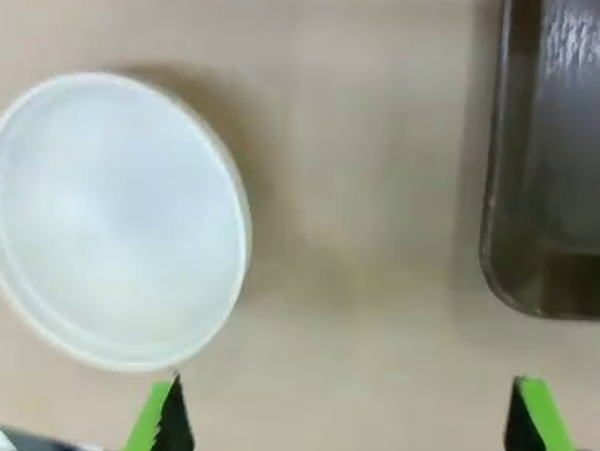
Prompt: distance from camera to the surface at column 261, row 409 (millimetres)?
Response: 278

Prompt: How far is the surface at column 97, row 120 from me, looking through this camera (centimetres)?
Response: 23.4

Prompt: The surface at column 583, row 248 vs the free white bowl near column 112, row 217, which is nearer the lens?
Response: surface at column 583, row 248

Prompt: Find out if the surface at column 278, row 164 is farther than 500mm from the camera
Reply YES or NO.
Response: NO

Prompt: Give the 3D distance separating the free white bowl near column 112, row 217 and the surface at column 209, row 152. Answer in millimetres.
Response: 86

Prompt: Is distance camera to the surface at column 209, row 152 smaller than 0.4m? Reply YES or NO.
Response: YES

